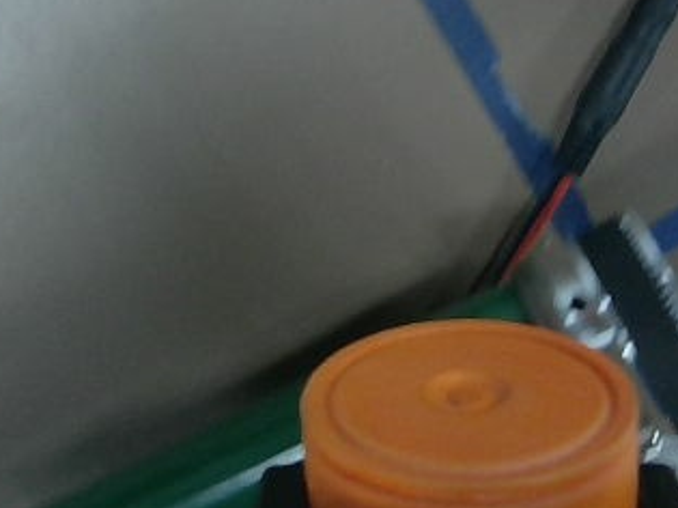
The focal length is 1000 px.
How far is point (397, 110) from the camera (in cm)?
24.6
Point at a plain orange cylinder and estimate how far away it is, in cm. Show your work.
Position in the image: (474, 444)
Endpoints: (308, 498), (636, 498)
Size in pixels = 636 − 308 = 328 px
Real size ≈ 4.3 cm
Depth = focal length × real size / size in pixels = 1000 × 4.3 / 328 = 13.1 cm
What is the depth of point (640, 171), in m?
0.252
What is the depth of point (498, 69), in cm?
24.3
